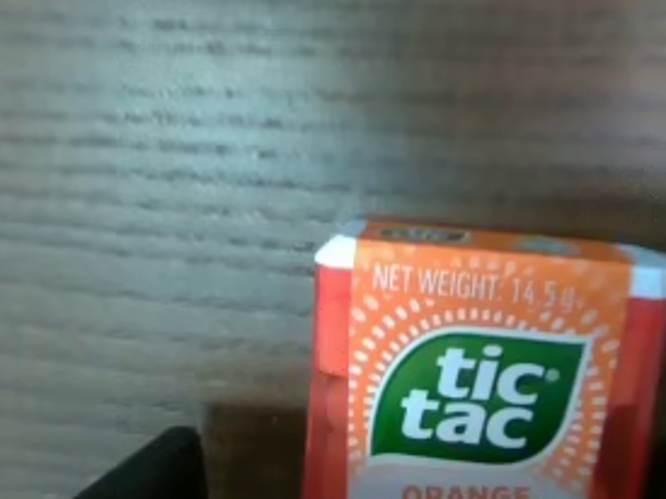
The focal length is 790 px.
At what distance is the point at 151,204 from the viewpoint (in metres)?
0.099

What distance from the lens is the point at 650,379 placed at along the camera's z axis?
0.079 meters

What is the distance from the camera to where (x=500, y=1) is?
90 millimetres

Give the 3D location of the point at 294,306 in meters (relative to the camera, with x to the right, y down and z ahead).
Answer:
(-0.004, 0.007, 0.099)

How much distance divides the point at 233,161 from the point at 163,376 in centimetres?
2.9

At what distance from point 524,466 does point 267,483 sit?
0.036m

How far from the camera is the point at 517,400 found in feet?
0.265

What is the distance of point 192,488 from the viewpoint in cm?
10.0

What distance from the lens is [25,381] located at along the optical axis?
105mm

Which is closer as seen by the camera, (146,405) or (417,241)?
(417,241)

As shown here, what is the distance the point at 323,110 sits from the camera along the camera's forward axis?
0.095 meters

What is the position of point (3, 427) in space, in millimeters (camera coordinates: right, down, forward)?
(-42, 23, 106)

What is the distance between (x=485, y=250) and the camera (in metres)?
0.079

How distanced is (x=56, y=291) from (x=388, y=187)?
0.044 m

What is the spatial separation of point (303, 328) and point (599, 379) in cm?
3.7

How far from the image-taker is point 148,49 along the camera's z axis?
9.6 cm

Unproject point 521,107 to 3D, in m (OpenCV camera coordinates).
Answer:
(0.023, -0.017, 0.091)
